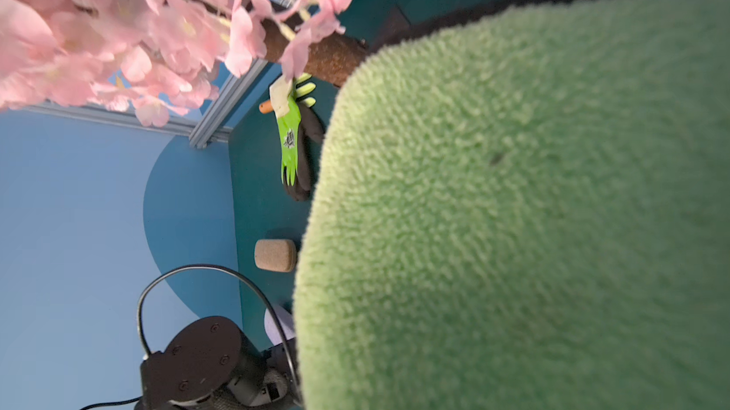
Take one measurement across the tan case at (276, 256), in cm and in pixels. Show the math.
Physical size ≈ 6.5 cm
Endpoints: (276, 239), (276, 271)
Apparent size = 271 - 239 = 32 px
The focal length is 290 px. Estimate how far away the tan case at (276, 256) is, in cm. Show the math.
Distance from the camera = focal length * physical size / apparent size = 290 * 6.5 / 32 = 58.9 cm
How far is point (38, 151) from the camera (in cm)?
65.3
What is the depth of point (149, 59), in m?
0.209
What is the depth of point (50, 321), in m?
0.626
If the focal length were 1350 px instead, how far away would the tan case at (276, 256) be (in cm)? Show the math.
Distance from the camera = focal length * physical size / apparent size = 1350 * 6.5 / 32 = 274.2 cm
